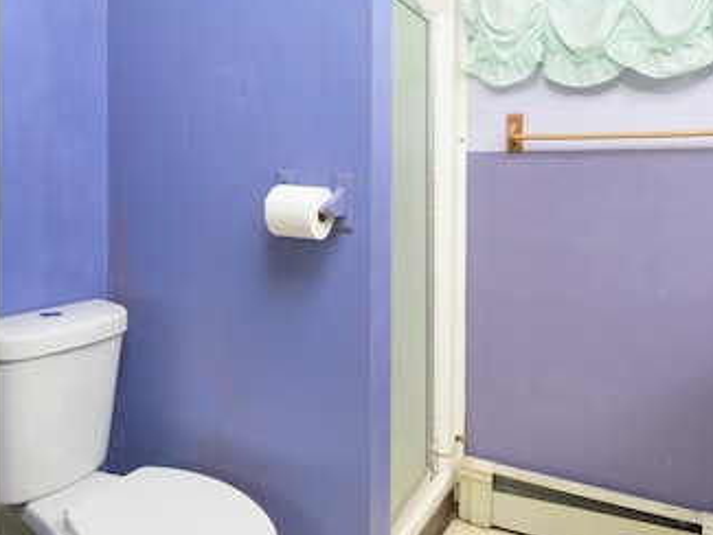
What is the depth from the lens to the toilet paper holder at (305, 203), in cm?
142.0
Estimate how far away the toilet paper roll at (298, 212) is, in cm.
139.7
